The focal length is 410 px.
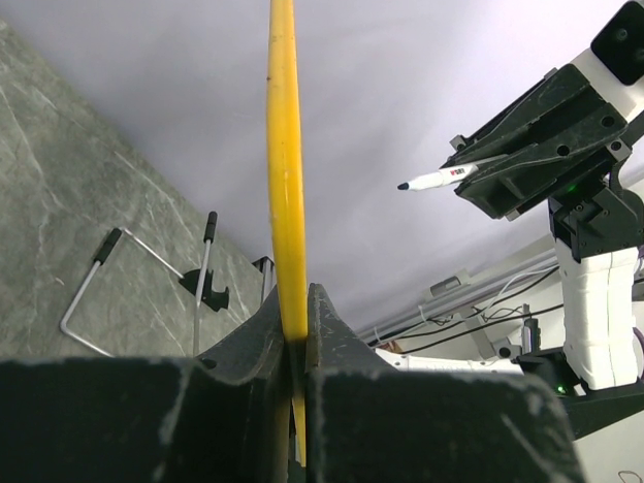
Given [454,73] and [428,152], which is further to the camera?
[428,152]

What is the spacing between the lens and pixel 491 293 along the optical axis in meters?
0.801

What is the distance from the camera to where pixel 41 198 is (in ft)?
1.297

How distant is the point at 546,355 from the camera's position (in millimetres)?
512

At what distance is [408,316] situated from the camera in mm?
862

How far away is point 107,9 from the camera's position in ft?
1.605

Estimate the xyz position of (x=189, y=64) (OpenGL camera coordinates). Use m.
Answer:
(-0.177, 0.237, -0.537)

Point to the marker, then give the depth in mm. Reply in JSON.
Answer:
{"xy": [441, 179], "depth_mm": 229}

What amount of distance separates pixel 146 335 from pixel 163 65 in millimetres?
352

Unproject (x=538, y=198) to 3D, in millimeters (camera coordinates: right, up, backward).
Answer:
(163, 32, -303)

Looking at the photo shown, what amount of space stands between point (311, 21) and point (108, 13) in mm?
251

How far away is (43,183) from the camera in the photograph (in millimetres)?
406

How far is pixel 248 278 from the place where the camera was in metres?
0.673

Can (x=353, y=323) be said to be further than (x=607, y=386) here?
Yes

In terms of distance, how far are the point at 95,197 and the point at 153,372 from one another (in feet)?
1.616

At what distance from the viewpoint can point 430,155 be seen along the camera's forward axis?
0.663 m

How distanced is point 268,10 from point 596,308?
51.6 cm

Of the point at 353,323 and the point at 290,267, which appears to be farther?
the point at 353,323
